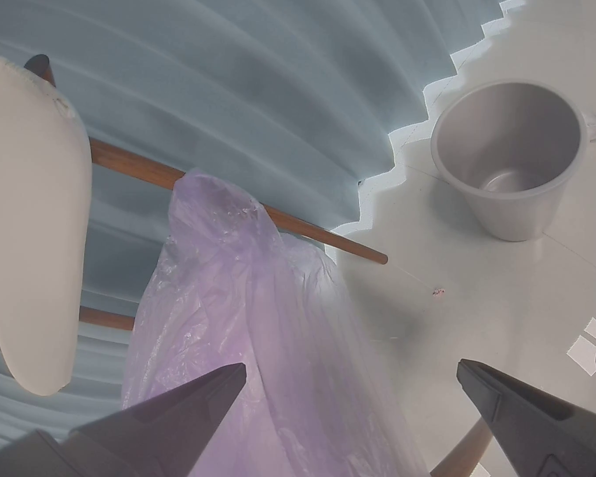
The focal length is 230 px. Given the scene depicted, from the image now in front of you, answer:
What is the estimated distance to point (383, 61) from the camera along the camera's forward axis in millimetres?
458

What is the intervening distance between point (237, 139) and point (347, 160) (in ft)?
1.06

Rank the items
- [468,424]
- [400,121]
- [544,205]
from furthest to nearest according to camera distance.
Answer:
[400,121] → [468,424] → [544,205]

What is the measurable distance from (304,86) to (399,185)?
398mm

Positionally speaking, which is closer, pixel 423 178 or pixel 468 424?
pixel 468 424

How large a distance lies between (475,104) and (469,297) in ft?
1.28

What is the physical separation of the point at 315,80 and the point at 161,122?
326mm

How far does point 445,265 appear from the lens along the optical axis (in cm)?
45.5

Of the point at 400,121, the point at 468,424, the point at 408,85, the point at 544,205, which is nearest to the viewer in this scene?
the point at 544,205

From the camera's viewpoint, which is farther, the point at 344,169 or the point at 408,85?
the point at 344,169

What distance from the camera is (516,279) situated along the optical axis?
316 mm

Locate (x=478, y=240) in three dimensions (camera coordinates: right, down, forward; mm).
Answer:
(400, -2, 407)

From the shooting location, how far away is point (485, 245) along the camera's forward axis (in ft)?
1.28

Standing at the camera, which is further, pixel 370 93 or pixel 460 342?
pixel 370 93

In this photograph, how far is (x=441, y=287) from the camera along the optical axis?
44.8cm

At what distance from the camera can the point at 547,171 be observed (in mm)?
272

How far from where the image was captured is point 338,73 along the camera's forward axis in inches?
20.61

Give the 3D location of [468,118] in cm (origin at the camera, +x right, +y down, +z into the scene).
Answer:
(29.2, -22.6, 31.0)

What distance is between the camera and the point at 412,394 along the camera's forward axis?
413mm

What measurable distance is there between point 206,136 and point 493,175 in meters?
0.64

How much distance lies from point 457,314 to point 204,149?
0.65m

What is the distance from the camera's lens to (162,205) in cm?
48.6

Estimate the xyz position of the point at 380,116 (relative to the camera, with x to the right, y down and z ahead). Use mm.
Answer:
(240, -384, 630)
